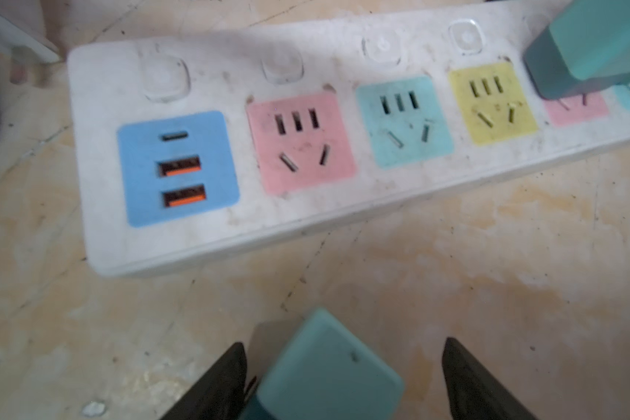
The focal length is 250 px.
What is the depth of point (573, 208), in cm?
13.8
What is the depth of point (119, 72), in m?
0.086
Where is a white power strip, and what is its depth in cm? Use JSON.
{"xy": [169, 77], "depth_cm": 8.7}
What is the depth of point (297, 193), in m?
0.087
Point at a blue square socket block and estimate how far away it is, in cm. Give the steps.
Location: (179, 179)
Edge pixels: (169, 119), (185, 216)
Apparent span = sqrt((185 - 169)^2 + (216 - 119)^2) = 98 px
Actual span: about 3.3 cm
Distance from the camera = focal length * actual span / apparent span = 250 * 3.3 / 98 = 8.4 cm
